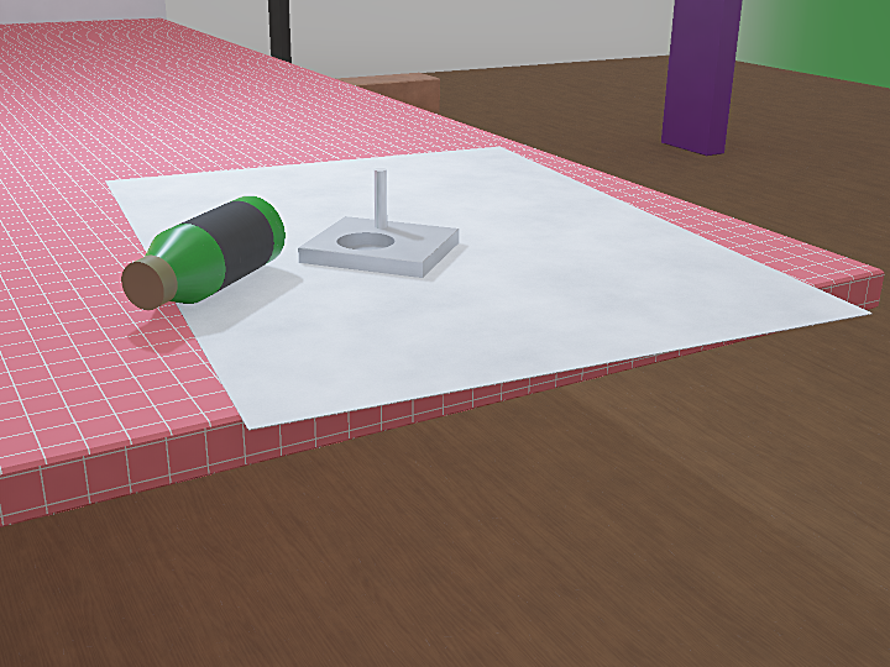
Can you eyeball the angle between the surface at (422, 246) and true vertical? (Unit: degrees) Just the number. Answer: 90
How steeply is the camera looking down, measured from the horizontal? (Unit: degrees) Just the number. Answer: 23
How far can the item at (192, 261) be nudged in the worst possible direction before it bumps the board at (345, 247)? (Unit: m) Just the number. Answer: 0.014
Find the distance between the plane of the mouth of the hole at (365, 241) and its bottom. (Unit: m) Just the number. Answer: 0.009
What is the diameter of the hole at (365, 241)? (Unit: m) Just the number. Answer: 0.041
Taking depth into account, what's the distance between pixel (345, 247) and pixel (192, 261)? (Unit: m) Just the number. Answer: 0.154
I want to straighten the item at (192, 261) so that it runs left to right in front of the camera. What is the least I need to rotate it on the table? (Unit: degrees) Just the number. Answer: 68
